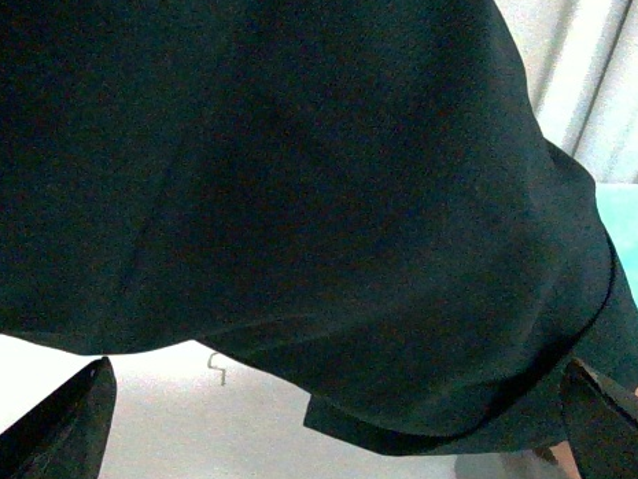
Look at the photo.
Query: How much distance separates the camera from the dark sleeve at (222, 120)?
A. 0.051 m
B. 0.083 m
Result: B
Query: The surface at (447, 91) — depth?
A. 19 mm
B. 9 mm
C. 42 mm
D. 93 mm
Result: D
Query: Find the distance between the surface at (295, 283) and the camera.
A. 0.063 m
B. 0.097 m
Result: B
